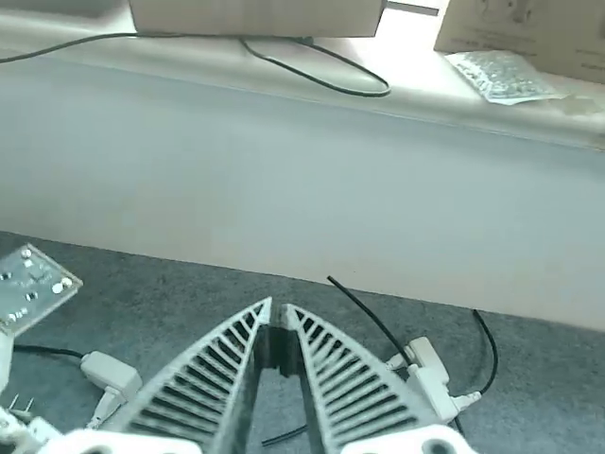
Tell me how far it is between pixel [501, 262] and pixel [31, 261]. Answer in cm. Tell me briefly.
distance from pixel [501, 262] to pixel [31, 261] is roughly 41.5 centimeters
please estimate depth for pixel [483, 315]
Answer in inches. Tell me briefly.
In camera coordinates, pixel [483, 315] has a depth of 19.8 inches.
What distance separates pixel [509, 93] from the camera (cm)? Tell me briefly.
In this image, the depth of pixel [509, 93] is roughly 29.7 centimeters.
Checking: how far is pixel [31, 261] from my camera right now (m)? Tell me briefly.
The distance between the lens and pixel [31, 261] is 0.212 meters.
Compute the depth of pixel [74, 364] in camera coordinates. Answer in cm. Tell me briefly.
The depth of pixel [74, 364] is 40.8 centimeters.
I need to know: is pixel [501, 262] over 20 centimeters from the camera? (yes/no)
yes
